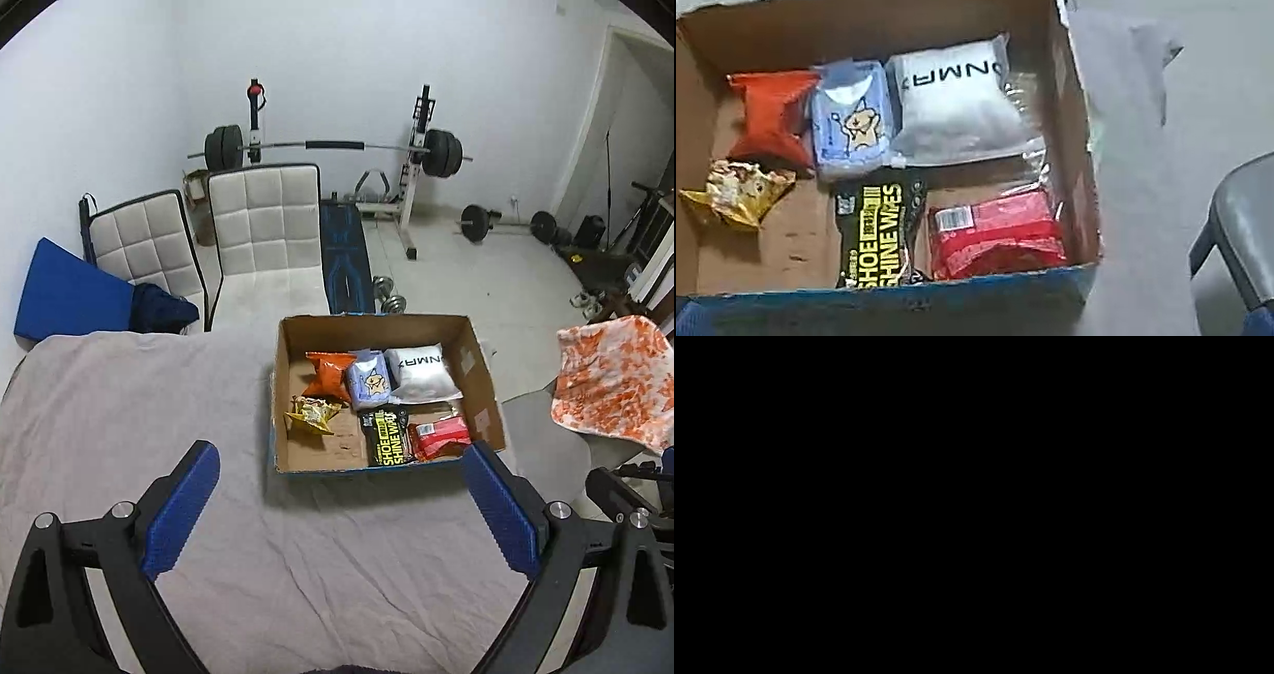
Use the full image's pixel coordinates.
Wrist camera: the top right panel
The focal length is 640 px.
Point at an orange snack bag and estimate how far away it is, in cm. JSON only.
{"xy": [769, 116], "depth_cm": 51.3}
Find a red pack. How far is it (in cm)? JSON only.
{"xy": [995, 235], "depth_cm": 47.3}
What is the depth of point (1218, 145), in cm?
135.9
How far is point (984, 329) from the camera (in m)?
0.47
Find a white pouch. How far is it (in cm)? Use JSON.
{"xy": [958, 94], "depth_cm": 50.8}
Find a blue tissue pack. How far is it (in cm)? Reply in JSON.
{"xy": [856, 130], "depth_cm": 53.9}
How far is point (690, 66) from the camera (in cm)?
53.7
